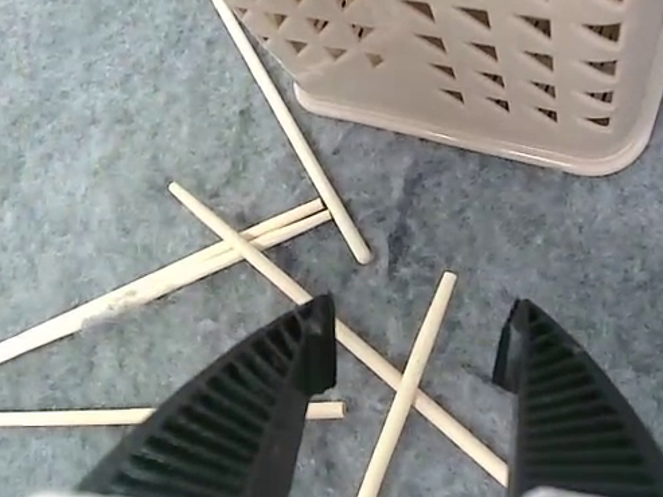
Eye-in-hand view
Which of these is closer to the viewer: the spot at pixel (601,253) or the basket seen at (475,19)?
The basket seen at (475,19).
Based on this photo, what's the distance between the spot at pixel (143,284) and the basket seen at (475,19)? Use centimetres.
18.2 cm.
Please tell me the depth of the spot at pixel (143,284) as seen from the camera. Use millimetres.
269 mm.
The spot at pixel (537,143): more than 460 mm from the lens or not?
No.
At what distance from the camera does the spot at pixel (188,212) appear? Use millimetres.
269 mm.
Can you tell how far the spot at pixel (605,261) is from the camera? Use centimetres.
19.6 cm.
